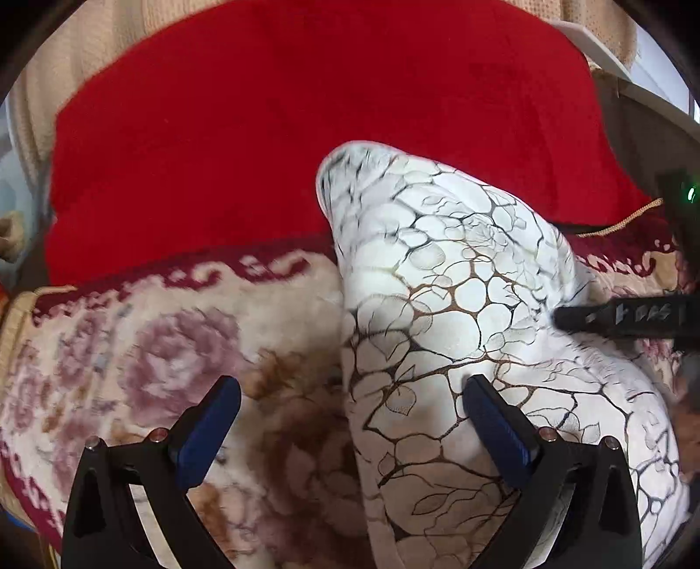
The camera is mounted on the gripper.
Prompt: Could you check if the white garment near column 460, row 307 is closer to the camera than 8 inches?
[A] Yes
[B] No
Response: A

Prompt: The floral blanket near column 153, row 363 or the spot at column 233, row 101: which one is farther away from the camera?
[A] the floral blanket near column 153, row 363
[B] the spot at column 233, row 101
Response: B

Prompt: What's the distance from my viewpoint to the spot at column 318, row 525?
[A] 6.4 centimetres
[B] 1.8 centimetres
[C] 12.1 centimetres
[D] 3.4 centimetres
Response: C

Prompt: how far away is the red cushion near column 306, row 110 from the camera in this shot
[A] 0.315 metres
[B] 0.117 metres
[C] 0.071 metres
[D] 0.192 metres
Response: A

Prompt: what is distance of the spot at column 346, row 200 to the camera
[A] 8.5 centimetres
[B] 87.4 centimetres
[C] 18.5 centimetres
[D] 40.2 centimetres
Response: C

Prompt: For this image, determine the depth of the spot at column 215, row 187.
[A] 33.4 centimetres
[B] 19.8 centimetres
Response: A

